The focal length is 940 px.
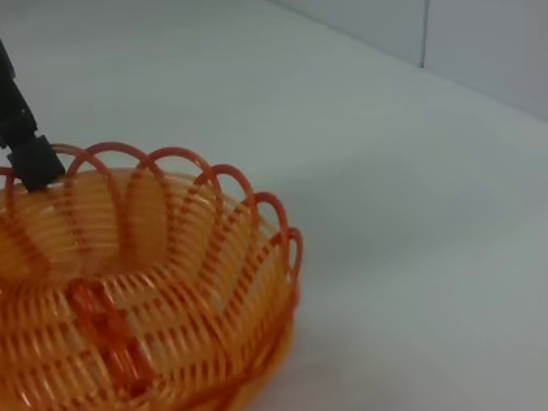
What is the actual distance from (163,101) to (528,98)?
23.6cm

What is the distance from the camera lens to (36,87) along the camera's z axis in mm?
662

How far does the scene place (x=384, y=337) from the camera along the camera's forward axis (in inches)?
15.91

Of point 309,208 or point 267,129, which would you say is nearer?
point 309,208

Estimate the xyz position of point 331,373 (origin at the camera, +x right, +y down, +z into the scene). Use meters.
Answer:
(0.023, 0.068, 0.384)

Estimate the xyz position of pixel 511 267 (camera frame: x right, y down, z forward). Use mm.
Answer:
(111, 29, 448)

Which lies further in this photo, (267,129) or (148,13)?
(148,13)

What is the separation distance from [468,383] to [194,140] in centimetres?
26.2

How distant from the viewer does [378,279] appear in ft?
1.449

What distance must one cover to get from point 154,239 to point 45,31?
403 mm

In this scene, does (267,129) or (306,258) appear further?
(267,129)

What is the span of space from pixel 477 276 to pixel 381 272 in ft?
0.144

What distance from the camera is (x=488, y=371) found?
0.383 m

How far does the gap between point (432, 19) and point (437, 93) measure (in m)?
0.053

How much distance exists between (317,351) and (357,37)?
375 mm

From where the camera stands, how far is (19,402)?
355mm

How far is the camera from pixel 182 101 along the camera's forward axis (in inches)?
24.87

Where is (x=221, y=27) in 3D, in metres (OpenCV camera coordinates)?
(-0.043, -0.145, 0.763)

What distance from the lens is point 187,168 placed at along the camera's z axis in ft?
1.800

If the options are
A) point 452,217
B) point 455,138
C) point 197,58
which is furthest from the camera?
point 197,58

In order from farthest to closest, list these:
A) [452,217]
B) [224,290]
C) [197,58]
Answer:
[197,58] → [452,217] → [224,290]

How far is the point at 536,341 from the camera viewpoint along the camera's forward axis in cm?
39.9

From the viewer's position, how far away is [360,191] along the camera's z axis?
517 mm
